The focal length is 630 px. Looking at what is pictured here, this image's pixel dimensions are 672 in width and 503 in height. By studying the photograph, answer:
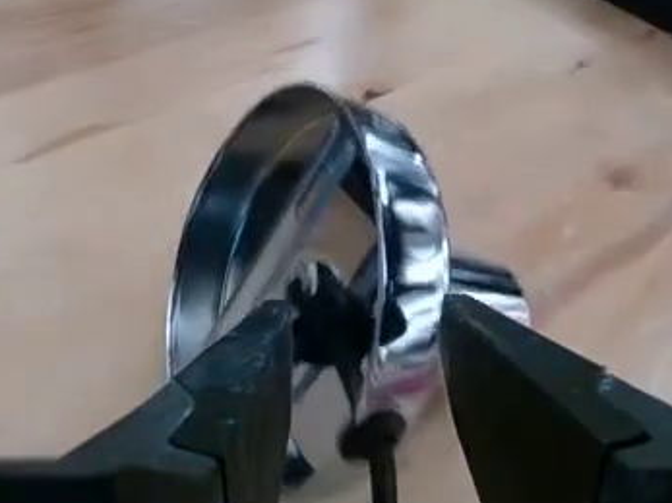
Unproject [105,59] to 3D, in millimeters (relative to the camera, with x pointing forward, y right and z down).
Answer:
(290, -110, -92)

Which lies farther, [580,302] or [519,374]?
[580,302]

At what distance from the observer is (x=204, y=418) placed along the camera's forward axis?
0.215 ft

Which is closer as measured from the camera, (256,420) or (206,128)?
(256,420)

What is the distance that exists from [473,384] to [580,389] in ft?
0.07

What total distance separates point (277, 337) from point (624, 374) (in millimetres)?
164

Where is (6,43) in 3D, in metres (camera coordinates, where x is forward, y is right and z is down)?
(0.287, -0.157, -0.099)

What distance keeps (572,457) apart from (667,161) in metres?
0.28

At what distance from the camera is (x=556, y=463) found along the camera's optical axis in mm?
71

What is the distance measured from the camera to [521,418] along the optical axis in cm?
7.8

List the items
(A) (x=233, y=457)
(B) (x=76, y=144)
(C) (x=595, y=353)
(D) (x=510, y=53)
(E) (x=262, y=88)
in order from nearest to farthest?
(A) (x=233, y=457) < (C) (x=595, y=353) < (B) (x=76, y=144) < (E) (x=262, y=88) < (D) (x=510, y=53)

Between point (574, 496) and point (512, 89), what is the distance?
0.936 feet

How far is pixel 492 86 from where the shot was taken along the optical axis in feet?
1.06

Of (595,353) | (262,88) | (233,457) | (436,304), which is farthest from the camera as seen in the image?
(262,88)

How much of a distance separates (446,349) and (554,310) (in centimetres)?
13.7

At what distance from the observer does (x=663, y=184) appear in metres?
0.29

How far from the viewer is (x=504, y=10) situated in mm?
383

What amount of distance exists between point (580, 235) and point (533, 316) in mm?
53

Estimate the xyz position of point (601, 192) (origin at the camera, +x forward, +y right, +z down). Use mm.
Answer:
(278, 115, -26)

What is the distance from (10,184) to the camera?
0.748 feet

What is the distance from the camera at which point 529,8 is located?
0.39 meters

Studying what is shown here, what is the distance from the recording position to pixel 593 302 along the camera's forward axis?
0.765 ft

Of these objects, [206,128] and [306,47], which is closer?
[206,128]
